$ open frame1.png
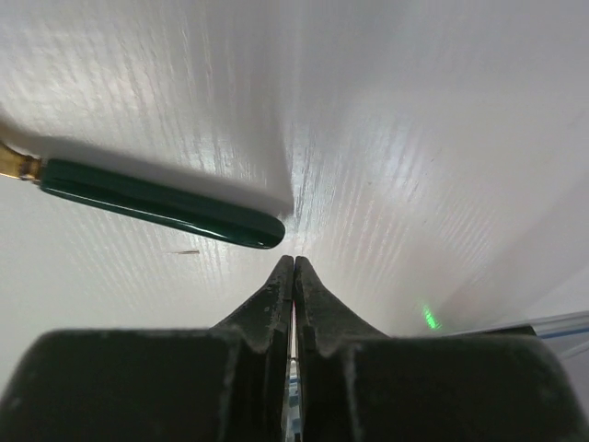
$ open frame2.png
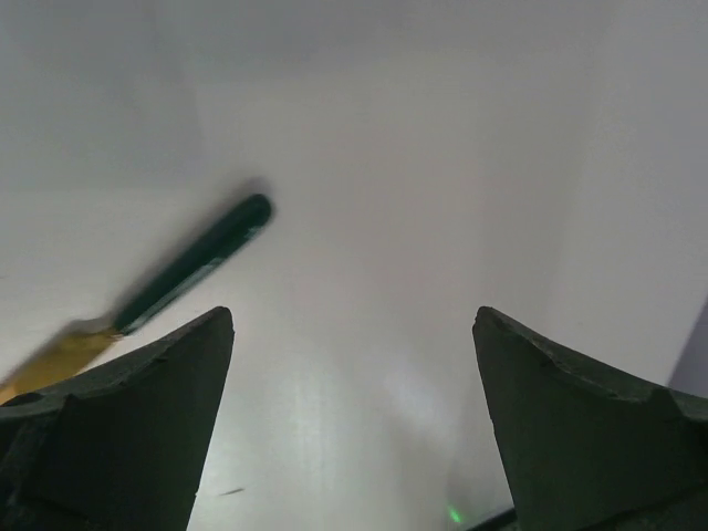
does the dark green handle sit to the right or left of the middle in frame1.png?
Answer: Left
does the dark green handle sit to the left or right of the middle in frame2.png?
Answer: Left
